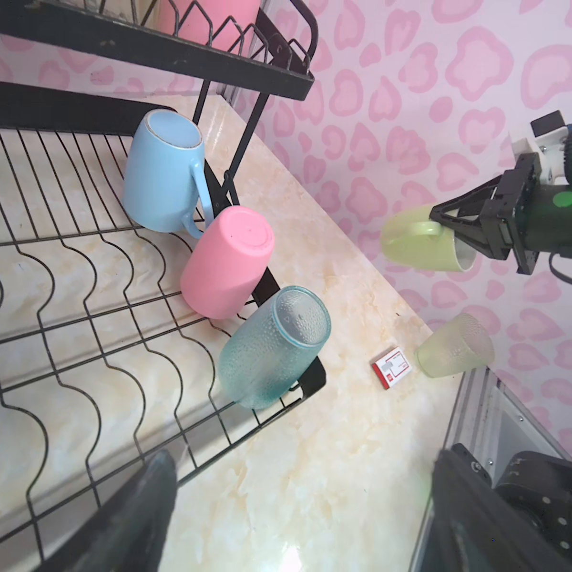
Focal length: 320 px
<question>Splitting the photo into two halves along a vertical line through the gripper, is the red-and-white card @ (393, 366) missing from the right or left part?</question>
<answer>left</answer>
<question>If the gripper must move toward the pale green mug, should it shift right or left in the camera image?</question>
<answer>right</answer>
